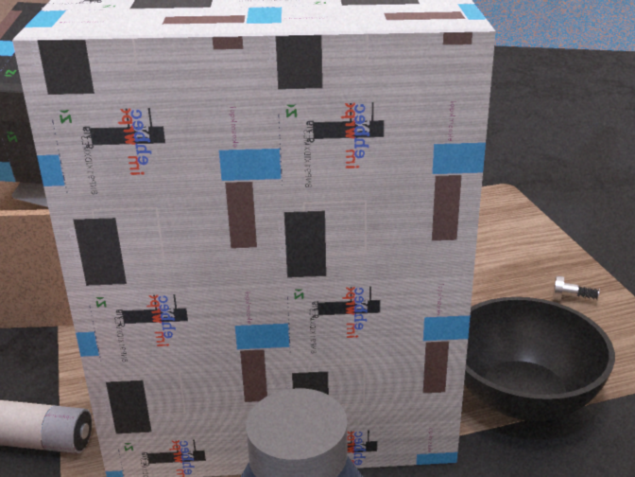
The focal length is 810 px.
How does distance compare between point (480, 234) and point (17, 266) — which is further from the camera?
point (480, 234)

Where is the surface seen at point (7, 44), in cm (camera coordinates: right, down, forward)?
(-20.9, -13.1, 55.9)

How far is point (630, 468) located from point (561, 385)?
0.192 feet

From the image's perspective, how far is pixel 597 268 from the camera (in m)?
0.528

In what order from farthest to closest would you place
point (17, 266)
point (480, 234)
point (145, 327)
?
point (480, 234) → point (17, 266) → point (145, 327)

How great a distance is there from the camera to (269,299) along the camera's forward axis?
332mm

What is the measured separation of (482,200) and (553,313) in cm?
18.9

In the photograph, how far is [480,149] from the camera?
0.988 feet

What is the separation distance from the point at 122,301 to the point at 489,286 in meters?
0.263

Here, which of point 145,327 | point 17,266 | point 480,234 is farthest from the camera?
point 480,234

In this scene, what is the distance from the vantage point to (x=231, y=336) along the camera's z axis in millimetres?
341

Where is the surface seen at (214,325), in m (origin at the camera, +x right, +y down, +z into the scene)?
(-0.043, 0.036, 0.338)

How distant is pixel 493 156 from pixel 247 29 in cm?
43.7

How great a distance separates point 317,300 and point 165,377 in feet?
0.247

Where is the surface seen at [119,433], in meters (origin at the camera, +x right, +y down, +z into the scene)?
(-0.088, 0.087, 0.366)

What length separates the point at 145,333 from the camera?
13.33 inches

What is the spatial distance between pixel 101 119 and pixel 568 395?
9.47 inches

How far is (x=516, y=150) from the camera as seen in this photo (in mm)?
692

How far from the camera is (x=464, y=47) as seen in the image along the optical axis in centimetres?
28.1

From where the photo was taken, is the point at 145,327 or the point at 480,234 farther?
the point at 480,234

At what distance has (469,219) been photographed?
31.6 centimetres

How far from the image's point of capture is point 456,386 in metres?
0.360
